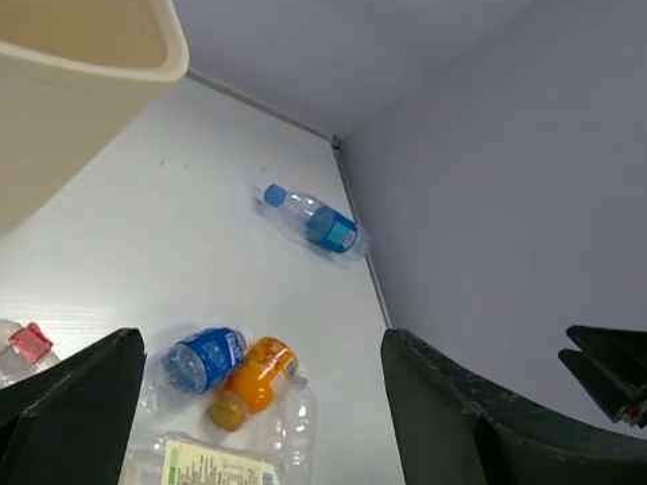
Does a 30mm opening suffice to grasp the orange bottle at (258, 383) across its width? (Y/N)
N
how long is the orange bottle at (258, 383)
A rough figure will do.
123mm
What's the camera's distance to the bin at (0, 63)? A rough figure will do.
297mm
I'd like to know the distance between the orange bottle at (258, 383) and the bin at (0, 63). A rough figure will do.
423mm
